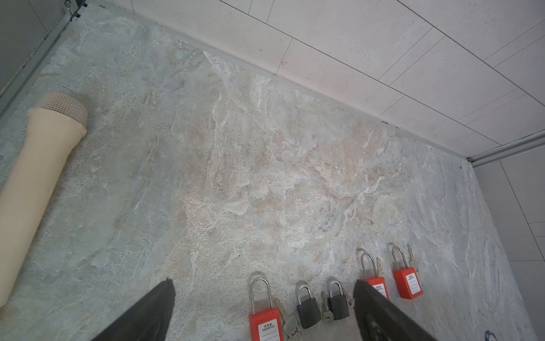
If the red padlock @ <409, 288> switched sides relative to the gripper, would it end up on the camera's left?
=> Yes.
Hit the red padlock @ <409, 288> sideways toward the farthest side edge of the frame. Which way is that, left or right?
=> Left.
